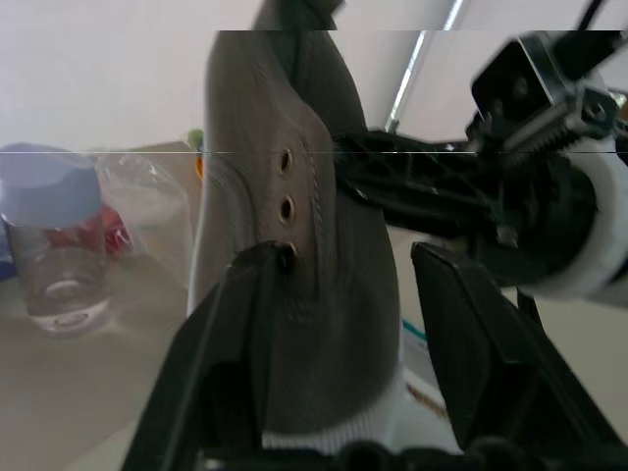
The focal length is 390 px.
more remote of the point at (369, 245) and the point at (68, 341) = point at (68, 341)
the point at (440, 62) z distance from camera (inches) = 37.4
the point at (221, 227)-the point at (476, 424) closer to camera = point at (476, 424)
